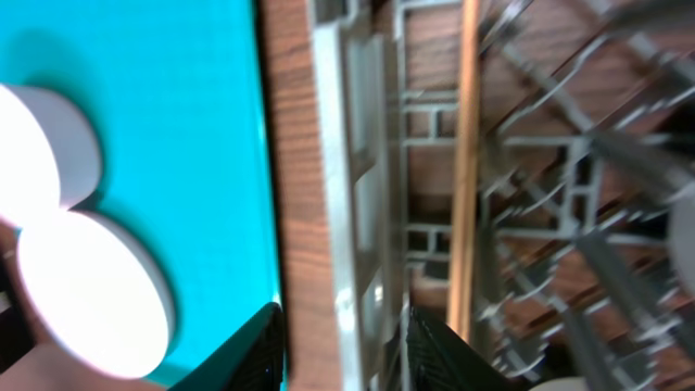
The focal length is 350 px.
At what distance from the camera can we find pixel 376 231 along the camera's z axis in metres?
0.170

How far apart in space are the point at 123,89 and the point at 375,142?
0.231m

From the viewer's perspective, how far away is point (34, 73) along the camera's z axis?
30.3 cm

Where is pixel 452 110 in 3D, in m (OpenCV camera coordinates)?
(0.059, -0.046, 0.193)

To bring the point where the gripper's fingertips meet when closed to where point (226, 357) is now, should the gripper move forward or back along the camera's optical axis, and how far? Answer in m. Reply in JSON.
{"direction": "back", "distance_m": 0.030}

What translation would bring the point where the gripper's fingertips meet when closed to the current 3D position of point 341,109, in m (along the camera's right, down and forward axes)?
(-0.001, -0.064, 0.025)

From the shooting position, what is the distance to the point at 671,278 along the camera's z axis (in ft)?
0.594

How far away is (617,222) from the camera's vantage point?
0.181 meters

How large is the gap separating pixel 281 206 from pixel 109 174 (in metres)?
0.171

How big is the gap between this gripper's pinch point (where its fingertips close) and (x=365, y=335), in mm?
70

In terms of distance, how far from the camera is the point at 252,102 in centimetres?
24.1

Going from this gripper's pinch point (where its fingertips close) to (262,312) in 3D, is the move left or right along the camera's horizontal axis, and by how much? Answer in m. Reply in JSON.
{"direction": "left", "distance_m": 0.020}

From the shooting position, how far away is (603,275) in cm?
14.9

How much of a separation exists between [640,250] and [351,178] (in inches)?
6.79

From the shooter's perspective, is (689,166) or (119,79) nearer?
(689,166)

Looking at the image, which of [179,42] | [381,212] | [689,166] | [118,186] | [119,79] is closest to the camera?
[689,166]

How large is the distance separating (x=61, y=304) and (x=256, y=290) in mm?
250

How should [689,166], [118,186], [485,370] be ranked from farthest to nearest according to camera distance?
1. [118,186]
2. [689,166]
3. [485,370]

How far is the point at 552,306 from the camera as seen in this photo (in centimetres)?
21.1

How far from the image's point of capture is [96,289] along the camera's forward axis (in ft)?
1.180

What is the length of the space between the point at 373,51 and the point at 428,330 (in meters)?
0.115

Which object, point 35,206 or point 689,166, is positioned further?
point 35,206

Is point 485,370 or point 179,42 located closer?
point 485,370

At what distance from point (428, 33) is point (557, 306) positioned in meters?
0.175

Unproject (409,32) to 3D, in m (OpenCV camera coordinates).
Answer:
(0.036, -0.090, 0.195)

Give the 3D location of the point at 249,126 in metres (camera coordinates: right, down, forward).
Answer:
(-0.067, -0.048, 0.249)

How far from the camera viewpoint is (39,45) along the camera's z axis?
29.1 cm
